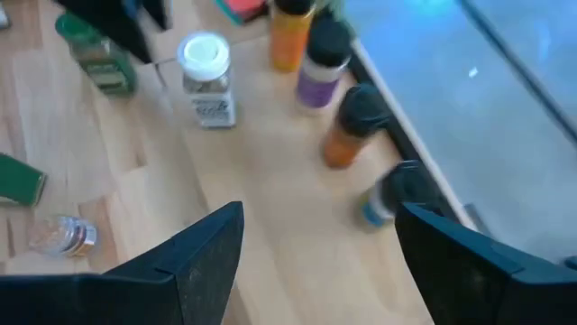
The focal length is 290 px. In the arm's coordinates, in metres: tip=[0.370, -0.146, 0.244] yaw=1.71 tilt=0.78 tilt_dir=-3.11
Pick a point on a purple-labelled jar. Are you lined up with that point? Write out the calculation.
Purple-labelled jar: at (327, 55)
Going straight down, the gripper lands at: (281, 263)
Error right in the image ≈ 0.031 m
Error up in the image ≈ 0.174 m
Image right, in the arm's axes = (cos(yaw), sin(yaw)) = (cos(1.71), sin(1.71)) = (-0.139, 0.990)
Image up, in the arm's axes = (-sin(yaw), cos(yaw)) = (-0.990, -0.139)
Move = error right × image right + error up × image up = 0.031 × (-0.139, 0.990) + 0.174 × (-0.990, -0.139) = (-0.177, 0.007) m
Target = tip + move = (0.370, -0.146) + (-0.177, 0.007) = (0.193, -0.139) m
Distance to move = √((-0.177)² + 0.007²) = 0.177 m
Lined up (within 0.02 m)? 0.177 ≥ 0.02, so no
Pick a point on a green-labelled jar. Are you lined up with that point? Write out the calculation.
Green-labelled jar: at (103, 60)
Going straight down, the gripper lands at: (281, 263)
Error right in the image ≈ -0.214 m
Error up in the image ≈ 0.215 m
Image right, in the arm's axes = (cos(yaw), sin(yaw)) = (cos(1.71), sin(1.71)) = (-0.139, 0.990)
Image up, in the arm's axes = (-sin(yaw), cos(yaw)) = (-0.990, -0.139)
Move = error right × image right + error up × image up = -0.214 × (-0.139, 0.990) + 0.215 × (-0.990, -0.139) = (-0.183, -0.242) m
Target = tip + move = (0.370, -0.146) + (-0.183, -0.242) = (0.187, -0.388) m
Distance to move = √((-0.183)² + (-0.242)²) = 0.303 m
Lined up (within 0.02 m)? 0.303 ≥ 0.02, so no
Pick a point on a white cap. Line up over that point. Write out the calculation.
White cap: at (203, 55)
Going straight down, the gripper lands at: (281, 263)
Error right in the image ≈ -0.081 m
Error up in the image ≈ 0.162 m
Image right, in the arm's axes = (cos(yaw), sin(yaw)) = (cos(1.71), sin(1.71)) = (-0.139, 0.990)
Image up, in the arm's axes = (-sin(yaw), cos(yaw)) = (-0.990, -0.139)
Move = error right × image right + error up × image up = -0.081 × (-0.139, 0.990) + 0.162 × (-0.990, -0.139) = (-0.149, -0.103) m
Target = tip + move = (0.370, -0.146) + (-0.149, -0.103) = (0.221, -0.249) m
Distance to move = √((-0.149)² + (-0.103)²) = 0.181 m
Lined up before the move (within 0.02 m)? 0.181 ≥ 0.02, so no
